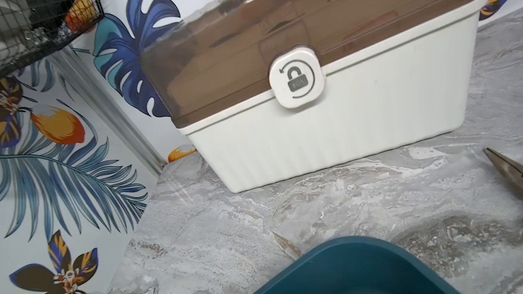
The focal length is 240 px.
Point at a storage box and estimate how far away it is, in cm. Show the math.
Location: (385, 26)
Edge pixels: (167, 106), (477, 18)
Size in pixels = √((477 − 167)² + (106 − 18)²) = 322 px
Physical size ≈ 30.3 cm
Distance from the camera = focal length × physical size / size in pixels = 240 × 30.3 / 322 = 22.6 cm
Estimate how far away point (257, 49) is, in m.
0.24
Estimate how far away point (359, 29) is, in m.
0.21
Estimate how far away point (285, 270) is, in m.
0.18
